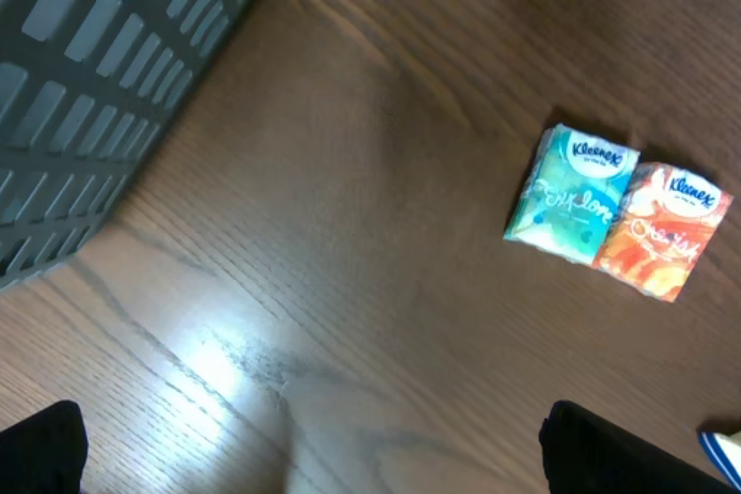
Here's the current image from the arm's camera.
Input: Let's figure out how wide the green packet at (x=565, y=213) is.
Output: 5.5 cm, roughly.
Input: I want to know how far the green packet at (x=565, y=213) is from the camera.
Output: It's roughly 28.4 cm from the lens.
